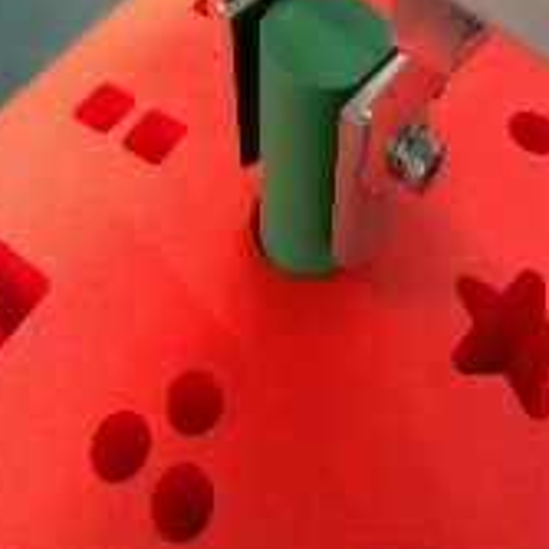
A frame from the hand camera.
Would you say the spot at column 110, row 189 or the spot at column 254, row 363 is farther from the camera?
spot at column 110, row 189
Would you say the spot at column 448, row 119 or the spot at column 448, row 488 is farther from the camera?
spot at column 448, row 119
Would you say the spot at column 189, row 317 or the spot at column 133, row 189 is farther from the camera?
spot at column 133, row 189
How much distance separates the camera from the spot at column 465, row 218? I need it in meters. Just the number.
0.162
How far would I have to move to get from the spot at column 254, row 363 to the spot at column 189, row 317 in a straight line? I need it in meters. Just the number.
0.023
